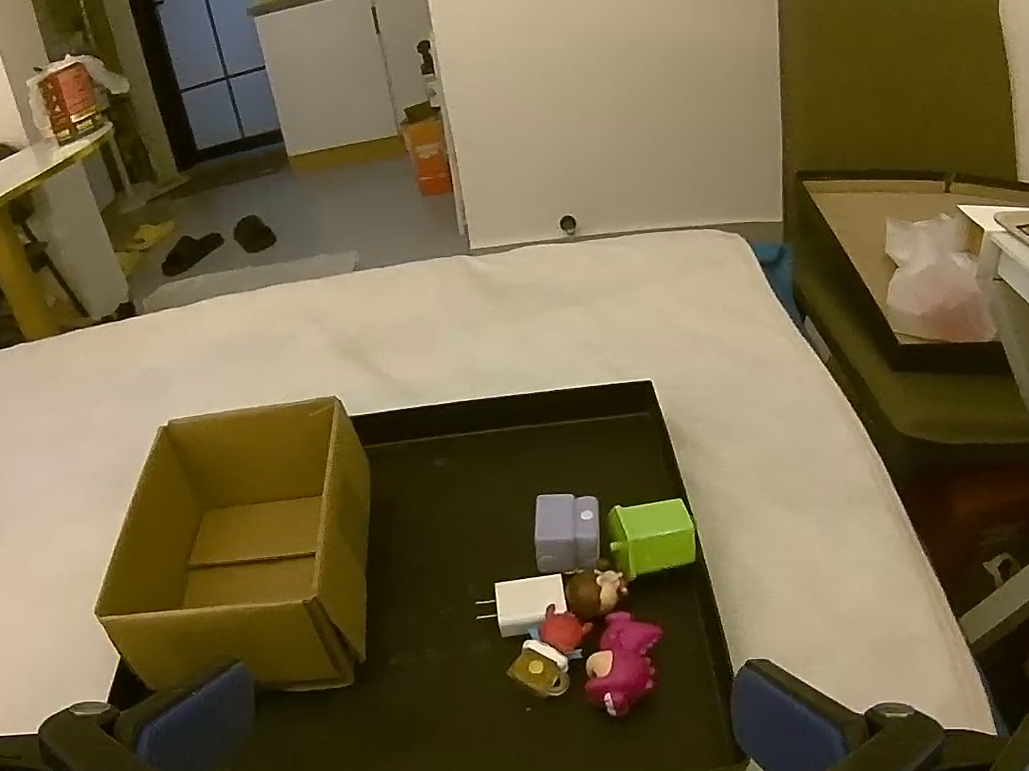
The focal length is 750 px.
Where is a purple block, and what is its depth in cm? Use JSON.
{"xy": [567, 532], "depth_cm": 49.6}
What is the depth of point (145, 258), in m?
2.401
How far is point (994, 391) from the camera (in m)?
0.622
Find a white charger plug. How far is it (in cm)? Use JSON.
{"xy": [530, 607], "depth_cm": 48.3}
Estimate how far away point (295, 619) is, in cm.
41.0
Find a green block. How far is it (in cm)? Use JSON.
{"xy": [655, 537], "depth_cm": 47.8}
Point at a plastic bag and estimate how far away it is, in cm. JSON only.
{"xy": [935, 295], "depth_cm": 64.4}
